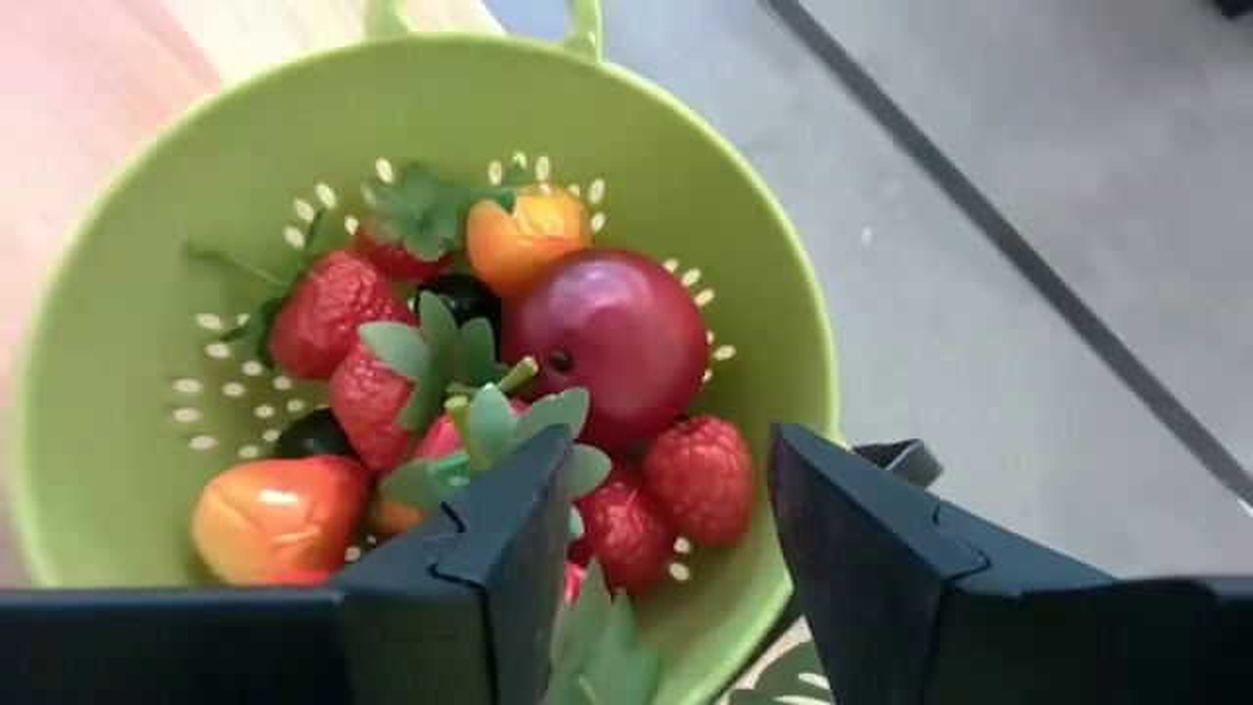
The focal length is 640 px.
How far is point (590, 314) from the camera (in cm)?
13.2
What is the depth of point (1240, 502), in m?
1.356
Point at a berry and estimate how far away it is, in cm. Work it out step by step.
Location: (697, 459)
Edges: (673, 428), (742, 532)
Size in the image = sqrt((742 - 673)^2 + (532 - 428)^2) = 125 px
Actual size: about 2.6 cm
Distance from the camera = focal length * actual size / size in the image = 640 * 2.6 / 125 = 13.3 cm
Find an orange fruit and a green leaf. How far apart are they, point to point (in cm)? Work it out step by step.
Orange fruit: pixel (519, 241), depth: about 15.3 cm
Green leaf: pixel (394, 341), depth: about 13.0 cm
Gap in the image plane: about 3.3 cm
Depth gap = 15.3 - 13.0 = 2.3 cm
Distance = sqrt(gap in the image plane^2 + depth gap^2) = sqrt(3.3^2 + 2.3^2) = 4.0 cm
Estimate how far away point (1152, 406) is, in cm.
138.9
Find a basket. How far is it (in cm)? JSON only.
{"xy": [149, 404], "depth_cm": 13.2}
